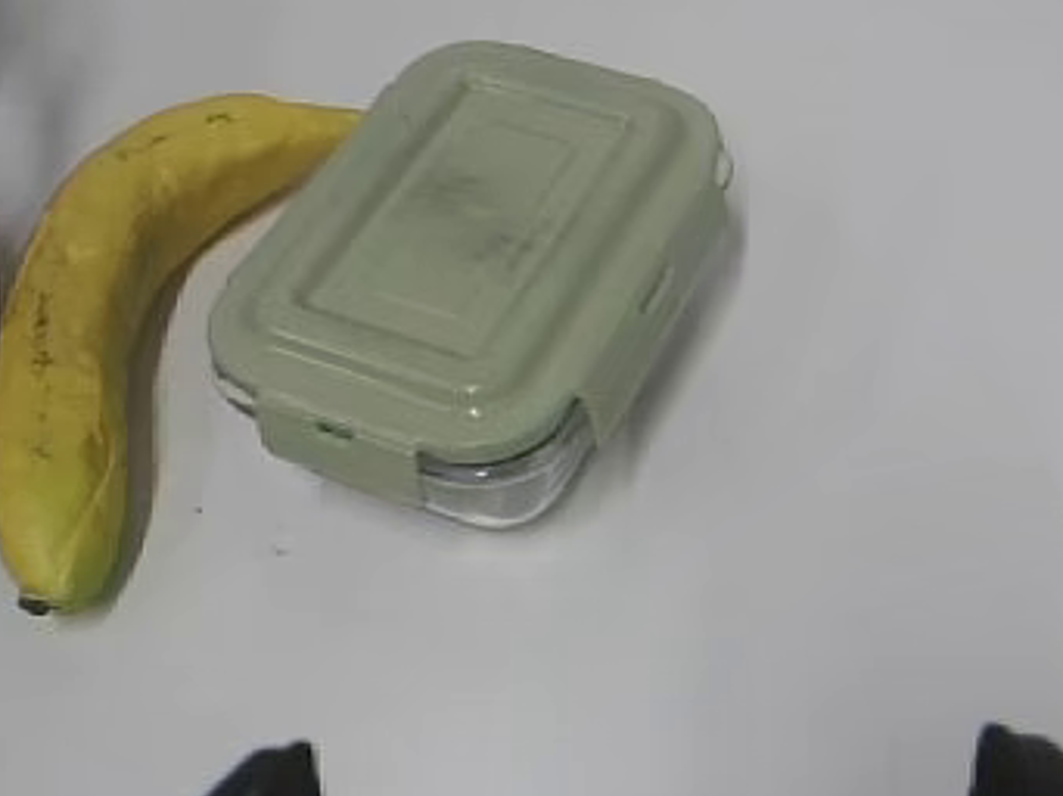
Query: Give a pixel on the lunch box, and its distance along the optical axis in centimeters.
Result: (480, 265), 39.7 cm
